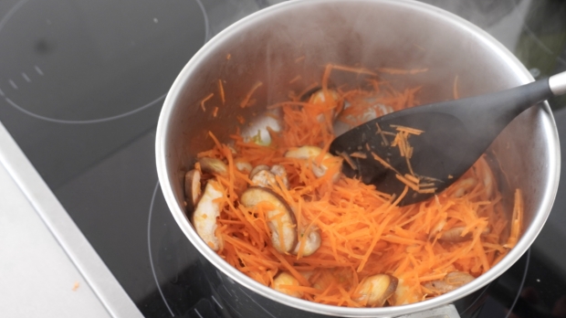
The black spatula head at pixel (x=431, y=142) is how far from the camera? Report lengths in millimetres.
340
